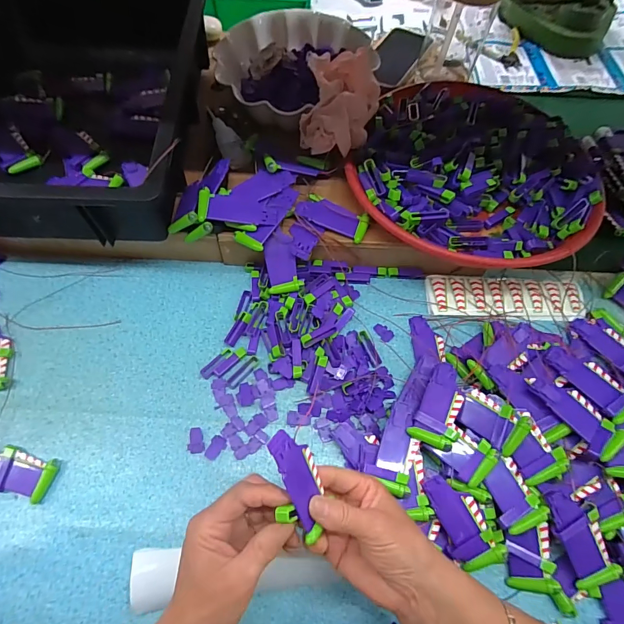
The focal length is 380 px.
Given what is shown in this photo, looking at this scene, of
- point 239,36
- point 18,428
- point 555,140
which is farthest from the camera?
point 239,36

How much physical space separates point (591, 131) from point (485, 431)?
58.0cm

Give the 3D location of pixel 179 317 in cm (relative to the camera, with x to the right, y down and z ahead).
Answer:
(-16.7, 0.9, 47.1)

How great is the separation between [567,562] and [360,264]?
1.254 ft

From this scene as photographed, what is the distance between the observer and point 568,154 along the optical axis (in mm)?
508

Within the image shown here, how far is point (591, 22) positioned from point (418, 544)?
0.978 m

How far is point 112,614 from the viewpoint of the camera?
1.069ft

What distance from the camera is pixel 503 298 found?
0.499m

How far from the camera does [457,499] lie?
0.359 metres

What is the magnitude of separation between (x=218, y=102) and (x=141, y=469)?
545mm

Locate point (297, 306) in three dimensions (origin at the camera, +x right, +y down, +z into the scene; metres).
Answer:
(-0.019, -0.004, 0.468)

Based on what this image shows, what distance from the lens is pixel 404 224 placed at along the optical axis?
443 millimetres

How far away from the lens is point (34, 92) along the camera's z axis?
1.811ft

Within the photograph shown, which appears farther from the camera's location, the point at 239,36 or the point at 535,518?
the point at 239,36

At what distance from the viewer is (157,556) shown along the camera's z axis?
345mm

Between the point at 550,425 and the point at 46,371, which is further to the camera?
the point at 46,371

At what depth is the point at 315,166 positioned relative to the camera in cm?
49.0

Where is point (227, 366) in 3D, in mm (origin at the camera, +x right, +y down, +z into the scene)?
(-100, 66, 438)

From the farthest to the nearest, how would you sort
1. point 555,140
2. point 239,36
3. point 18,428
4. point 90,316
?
point 239,36 > point 555,140 > point 90,316 > point 18,428

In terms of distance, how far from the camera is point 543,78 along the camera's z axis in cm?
75.5

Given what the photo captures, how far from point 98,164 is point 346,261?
0.339 m

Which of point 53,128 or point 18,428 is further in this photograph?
point 53,128

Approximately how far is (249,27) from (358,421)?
0.585 m
